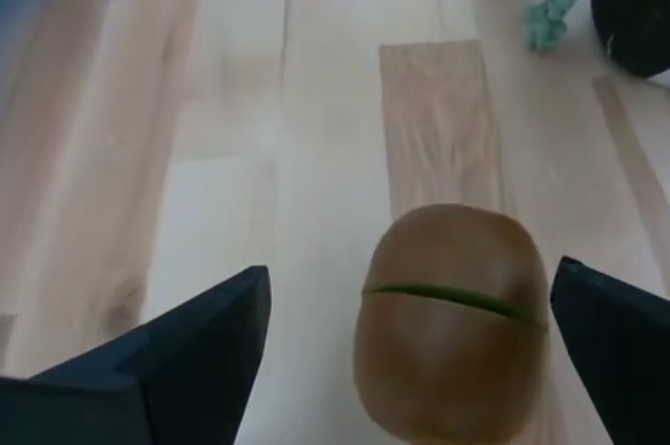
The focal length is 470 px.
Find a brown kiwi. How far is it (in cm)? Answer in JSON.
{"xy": [452, 317], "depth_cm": 10.9}
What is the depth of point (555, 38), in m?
0.196
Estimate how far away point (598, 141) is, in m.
0.184
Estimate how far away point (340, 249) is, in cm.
16.6
